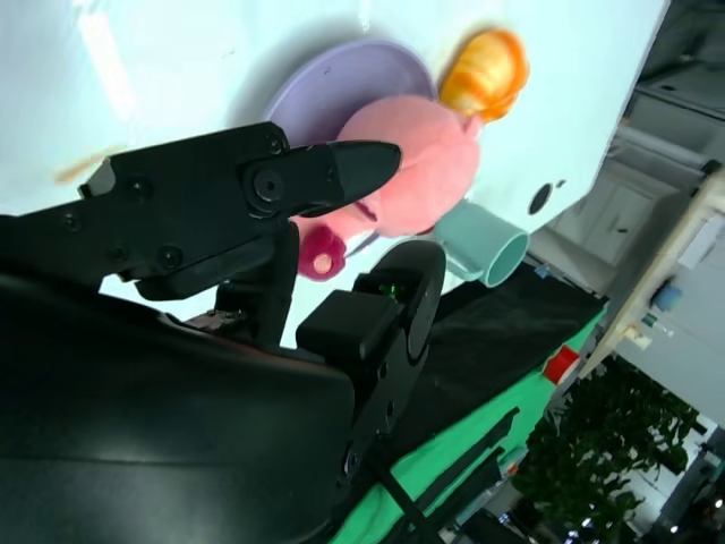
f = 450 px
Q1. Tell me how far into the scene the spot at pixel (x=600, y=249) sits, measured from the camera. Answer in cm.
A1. ~228.8 cm

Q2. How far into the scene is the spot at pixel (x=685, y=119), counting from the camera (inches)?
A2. ~92.5 in

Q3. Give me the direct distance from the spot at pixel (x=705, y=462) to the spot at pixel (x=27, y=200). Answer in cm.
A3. ~346.6 cm

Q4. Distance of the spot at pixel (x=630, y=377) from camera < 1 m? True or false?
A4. false

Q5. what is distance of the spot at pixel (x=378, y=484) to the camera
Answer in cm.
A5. ~72.1 cm

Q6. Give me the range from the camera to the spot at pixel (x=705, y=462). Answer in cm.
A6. ~264.0 cm

